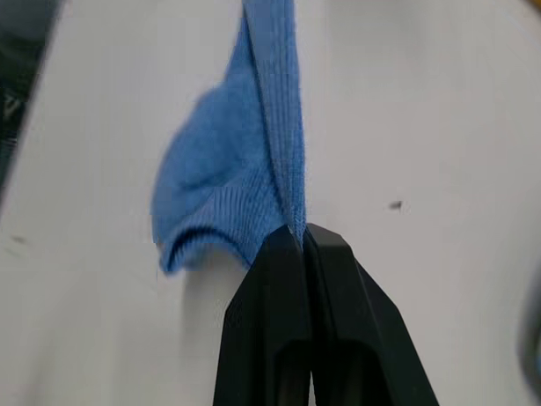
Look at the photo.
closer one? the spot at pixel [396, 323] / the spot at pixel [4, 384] the spot at pixel [396, 323]
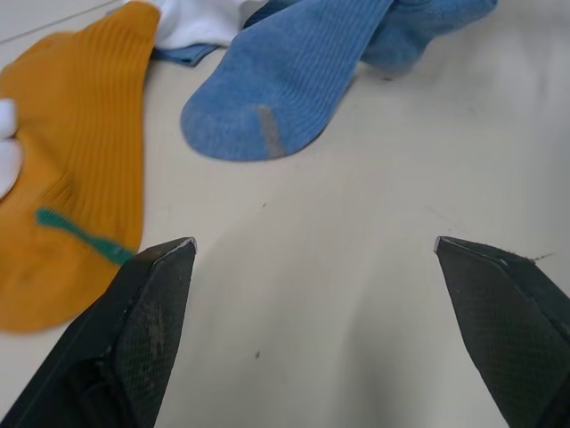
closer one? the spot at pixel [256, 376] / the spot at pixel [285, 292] the spot at pixel [256, 376]
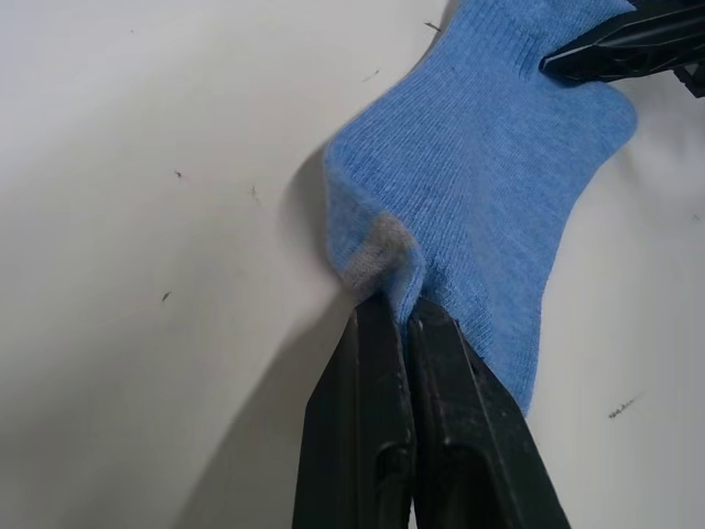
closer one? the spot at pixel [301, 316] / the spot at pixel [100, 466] the spot at pixel [100, 466]
